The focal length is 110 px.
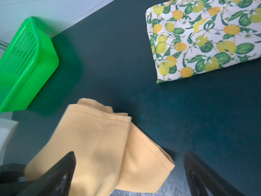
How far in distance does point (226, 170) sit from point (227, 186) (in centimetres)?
17.3

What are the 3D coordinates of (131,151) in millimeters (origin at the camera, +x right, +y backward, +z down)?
(2, -245, 110)

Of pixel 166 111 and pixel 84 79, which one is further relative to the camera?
pixel 84 79

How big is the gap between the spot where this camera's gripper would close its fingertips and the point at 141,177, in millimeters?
173

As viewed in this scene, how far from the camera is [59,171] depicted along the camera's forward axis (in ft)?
0.24

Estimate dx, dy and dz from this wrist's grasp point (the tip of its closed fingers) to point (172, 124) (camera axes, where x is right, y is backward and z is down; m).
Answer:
(0.090, -0.136, 0.003)

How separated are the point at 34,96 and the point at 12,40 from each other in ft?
0.83

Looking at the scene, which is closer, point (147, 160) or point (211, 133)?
point (211, 133)

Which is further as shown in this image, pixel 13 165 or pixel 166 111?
pixel 166 111

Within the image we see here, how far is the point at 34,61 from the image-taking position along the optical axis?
0.37m

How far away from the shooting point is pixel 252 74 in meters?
0.19

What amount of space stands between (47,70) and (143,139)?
0.46m

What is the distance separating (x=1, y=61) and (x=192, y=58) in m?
0.80

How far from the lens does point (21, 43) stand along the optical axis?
49.9 centimetres

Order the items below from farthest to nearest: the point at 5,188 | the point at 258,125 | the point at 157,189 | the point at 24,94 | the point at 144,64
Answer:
1. the point at 24,94
2. the point at 144,64
3. the point at 157,189
4. the point at 258,125
5. the point at 5,188

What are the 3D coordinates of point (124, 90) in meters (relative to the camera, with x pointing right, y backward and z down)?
(-0.015, -0.297, -0.019)

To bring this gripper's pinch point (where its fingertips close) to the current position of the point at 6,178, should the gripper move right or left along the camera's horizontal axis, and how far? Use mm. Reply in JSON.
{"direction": "left", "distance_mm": 147}

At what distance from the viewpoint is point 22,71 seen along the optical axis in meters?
0.57

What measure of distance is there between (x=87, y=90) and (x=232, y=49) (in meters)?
0.37

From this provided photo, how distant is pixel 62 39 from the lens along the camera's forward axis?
0.50 m

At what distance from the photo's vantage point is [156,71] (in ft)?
0.80

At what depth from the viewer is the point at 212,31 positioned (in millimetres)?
205

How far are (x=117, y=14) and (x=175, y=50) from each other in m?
0.26

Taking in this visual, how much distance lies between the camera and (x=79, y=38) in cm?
43.9

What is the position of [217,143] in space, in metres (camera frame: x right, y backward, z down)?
(0.150, -0.196, 0.075)

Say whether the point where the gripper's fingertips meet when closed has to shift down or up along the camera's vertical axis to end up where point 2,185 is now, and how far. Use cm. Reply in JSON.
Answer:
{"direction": "down", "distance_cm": 4.8}

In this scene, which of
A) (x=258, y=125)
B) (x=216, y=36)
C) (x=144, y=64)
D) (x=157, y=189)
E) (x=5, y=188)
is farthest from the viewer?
(x=144, y=64)
